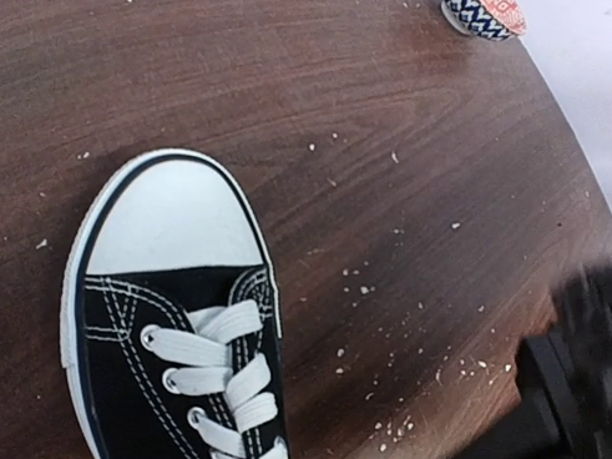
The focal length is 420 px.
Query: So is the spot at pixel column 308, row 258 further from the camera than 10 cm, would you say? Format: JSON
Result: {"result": true}
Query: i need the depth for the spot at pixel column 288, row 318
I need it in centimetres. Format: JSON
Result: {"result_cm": 21.0}
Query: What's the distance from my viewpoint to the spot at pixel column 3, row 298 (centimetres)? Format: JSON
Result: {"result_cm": 14.7}
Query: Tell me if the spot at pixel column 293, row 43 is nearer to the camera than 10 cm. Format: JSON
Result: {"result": false}
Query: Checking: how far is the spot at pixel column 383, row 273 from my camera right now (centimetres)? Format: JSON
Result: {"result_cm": 25.0}
